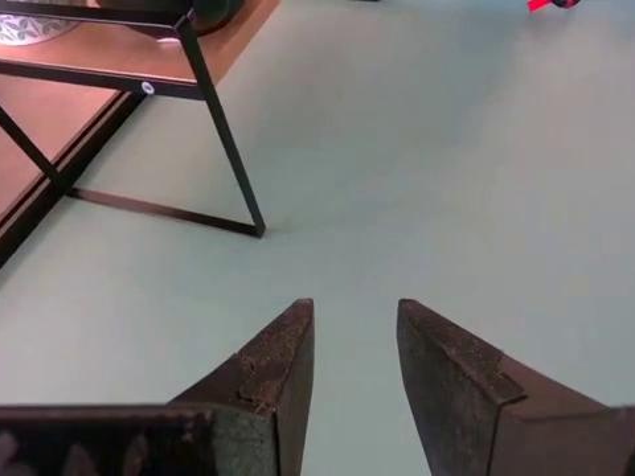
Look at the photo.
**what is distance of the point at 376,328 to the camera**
28.8 cm

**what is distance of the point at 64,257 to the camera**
35.5 cm

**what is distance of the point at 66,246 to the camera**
36.1 cm

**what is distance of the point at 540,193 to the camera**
34.3 cm

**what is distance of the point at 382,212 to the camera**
34.7 cm

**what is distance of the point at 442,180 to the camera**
36.2 cm

